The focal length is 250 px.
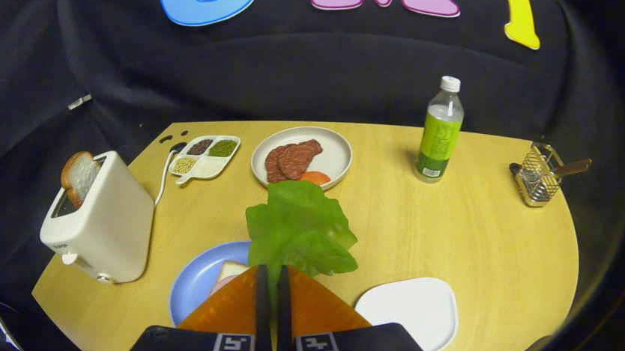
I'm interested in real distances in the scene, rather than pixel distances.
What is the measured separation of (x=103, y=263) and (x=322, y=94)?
0.652 metres

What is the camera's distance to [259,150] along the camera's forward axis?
0.521 m

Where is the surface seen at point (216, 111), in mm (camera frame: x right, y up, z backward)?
(-302, 238, -716)

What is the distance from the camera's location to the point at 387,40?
0.489 metres

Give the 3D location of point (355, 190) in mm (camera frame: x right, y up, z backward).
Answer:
(80, -31, -448)

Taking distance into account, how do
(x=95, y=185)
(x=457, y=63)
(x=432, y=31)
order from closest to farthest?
(x=95, y=185) → (x=432, y=31) → (x=457, y=63)

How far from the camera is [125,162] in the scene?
80.3 cm

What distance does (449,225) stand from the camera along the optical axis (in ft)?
1.185

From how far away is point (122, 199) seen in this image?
310 millimetres

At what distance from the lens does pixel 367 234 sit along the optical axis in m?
0.371

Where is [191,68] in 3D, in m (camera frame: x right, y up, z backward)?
(-0.348, 0.369, -0.600)

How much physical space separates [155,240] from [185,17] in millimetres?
644

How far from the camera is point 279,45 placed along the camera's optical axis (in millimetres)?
533

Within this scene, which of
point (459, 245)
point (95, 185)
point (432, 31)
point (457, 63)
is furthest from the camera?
point (457, 63)

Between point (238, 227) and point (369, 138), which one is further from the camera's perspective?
point (369, 138)

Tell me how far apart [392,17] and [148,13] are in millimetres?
673

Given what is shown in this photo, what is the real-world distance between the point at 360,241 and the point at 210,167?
360mm

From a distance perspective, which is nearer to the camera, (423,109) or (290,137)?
(290,137)

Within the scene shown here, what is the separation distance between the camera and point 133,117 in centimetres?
75.5

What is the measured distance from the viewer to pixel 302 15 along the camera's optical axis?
463mm

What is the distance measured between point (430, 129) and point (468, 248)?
0.749 ft

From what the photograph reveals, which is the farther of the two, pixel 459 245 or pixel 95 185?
pixel 459 245

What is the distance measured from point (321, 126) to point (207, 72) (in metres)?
0.379
